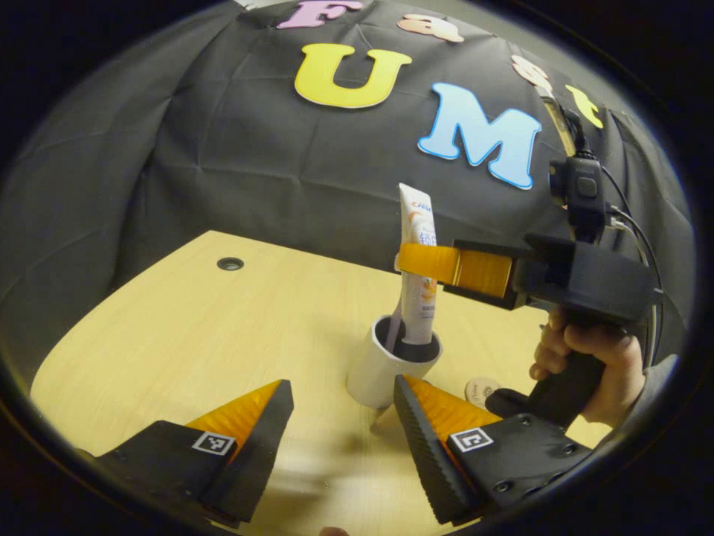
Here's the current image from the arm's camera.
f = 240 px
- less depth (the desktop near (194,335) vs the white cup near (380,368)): the white cup
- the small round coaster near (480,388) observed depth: 27 centimeters
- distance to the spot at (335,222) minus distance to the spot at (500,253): 53 centimeters
